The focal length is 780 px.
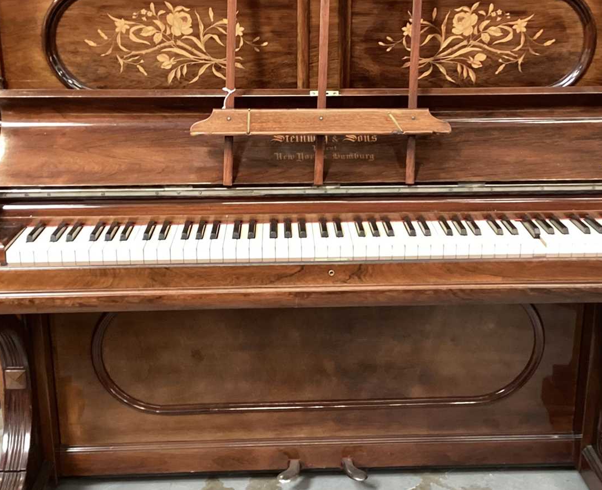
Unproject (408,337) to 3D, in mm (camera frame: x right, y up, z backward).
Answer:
(310, -267, -2257)

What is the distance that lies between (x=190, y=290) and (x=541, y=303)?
94cm

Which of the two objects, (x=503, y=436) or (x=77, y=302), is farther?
(x=503, y=436)

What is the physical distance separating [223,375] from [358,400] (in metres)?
0.40

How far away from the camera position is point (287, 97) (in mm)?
2029

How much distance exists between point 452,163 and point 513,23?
1.35 feet

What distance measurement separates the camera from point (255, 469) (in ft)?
7.81

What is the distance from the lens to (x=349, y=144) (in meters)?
2.02

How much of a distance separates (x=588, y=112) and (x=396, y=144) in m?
0.52

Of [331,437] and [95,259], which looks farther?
[331,437]

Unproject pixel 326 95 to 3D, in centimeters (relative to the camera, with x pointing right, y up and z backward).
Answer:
(6, 38, -198)

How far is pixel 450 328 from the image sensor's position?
2.25 meters

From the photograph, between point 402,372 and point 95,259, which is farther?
point 402,372

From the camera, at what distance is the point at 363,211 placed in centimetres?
201

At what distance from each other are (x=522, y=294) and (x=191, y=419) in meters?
1.04

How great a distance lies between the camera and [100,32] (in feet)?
6.62

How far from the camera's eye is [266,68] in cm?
206

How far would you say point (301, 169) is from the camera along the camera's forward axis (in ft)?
6.59

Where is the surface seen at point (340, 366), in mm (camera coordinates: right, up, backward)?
(114, -353, -2282)

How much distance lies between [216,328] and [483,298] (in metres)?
0.77

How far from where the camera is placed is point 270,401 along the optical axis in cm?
232
